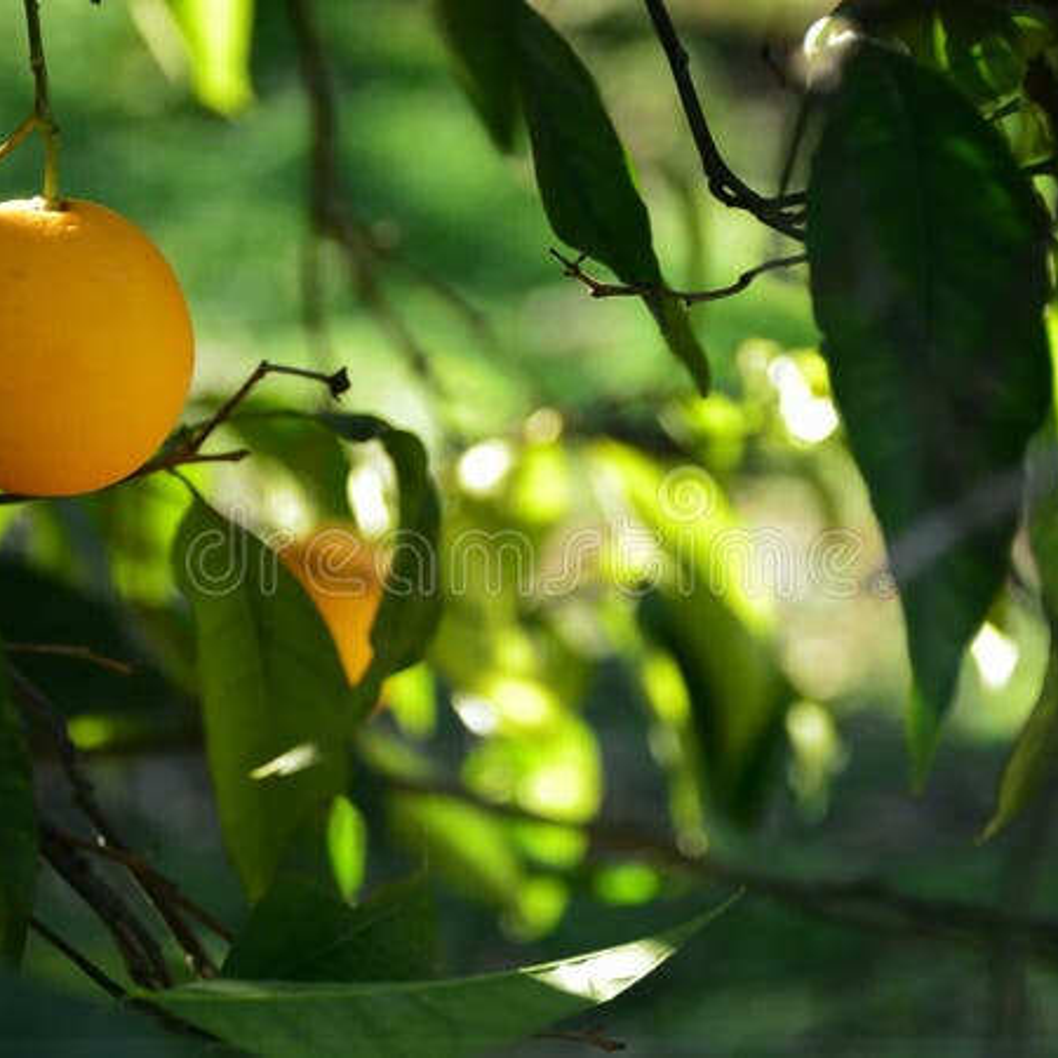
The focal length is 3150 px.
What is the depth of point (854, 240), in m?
0.631
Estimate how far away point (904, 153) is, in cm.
64.5
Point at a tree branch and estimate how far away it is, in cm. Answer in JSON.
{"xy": [659, 290], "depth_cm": 70.1}
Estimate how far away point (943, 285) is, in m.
0.635
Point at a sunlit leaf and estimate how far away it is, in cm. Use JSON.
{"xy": [929, 337], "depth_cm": 63.1}
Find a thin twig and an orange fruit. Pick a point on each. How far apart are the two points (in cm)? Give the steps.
Thin twig: pixel (109, 828), depth ~ 80.4 cm
Orange fruit: pixel (45, 346), depth ~ 69.6 cm
Difference across the image ~ 11.7 cm
Depth difference = 80.4 - 69.6 = 10.8 cm
Distance = sqrt(difference across the image**2 + depth difference**2) = sqrt(11.7**2 + 10.8**2) = 15.9 cm
